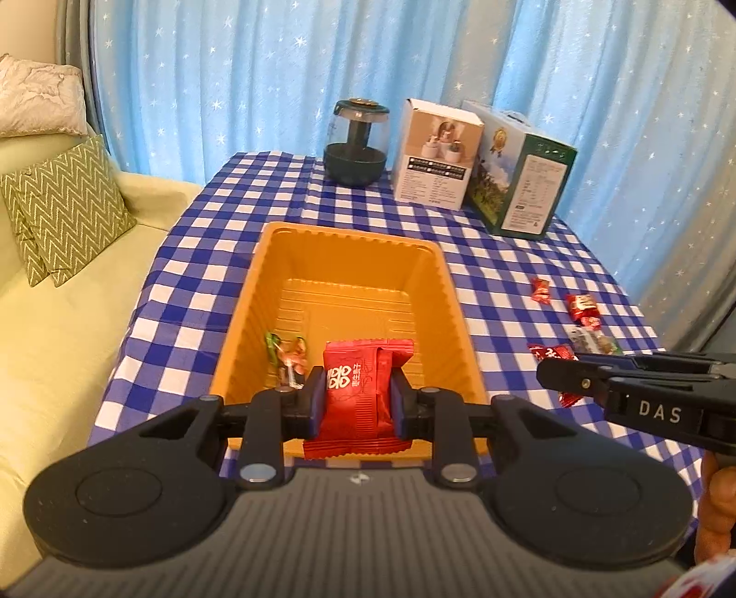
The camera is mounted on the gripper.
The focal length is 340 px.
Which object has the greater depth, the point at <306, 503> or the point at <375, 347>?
The point at <375, 347>.

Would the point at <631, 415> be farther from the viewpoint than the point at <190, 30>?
No.

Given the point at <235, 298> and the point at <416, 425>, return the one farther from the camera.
The point at <235, 298>.

